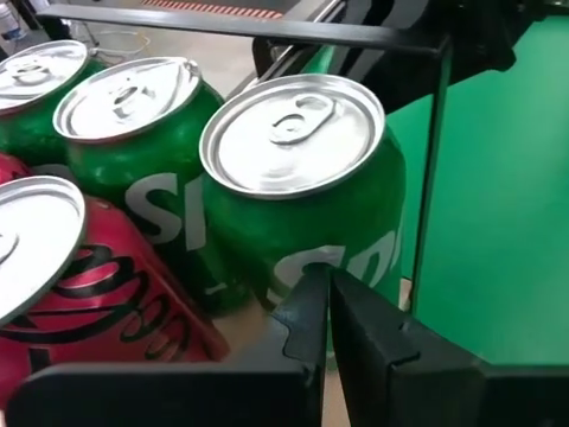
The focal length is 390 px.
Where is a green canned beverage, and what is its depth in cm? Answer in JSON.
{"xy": [132, 116], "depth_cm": 12.9}
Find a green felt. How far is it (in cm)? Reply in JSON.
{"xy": [545, 285], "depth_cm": 23.7}
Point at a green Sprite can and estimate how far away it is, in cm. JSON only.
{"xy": [304, 160], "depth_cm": 10.1}
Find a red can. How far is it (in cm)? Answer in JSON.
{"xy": [45, 290], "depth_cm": 9.1}
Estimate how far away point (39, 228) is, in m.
0.104
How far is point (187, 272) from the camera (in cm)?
17.0
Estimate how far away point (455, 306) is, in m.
0.240
